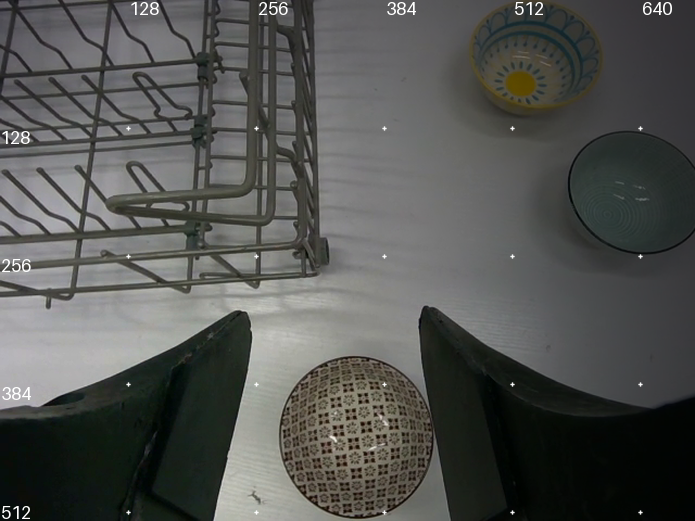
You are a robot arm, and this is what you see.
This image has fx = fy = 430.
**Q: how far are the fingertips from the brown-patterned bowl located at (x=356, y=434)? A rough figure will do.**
10 inches.

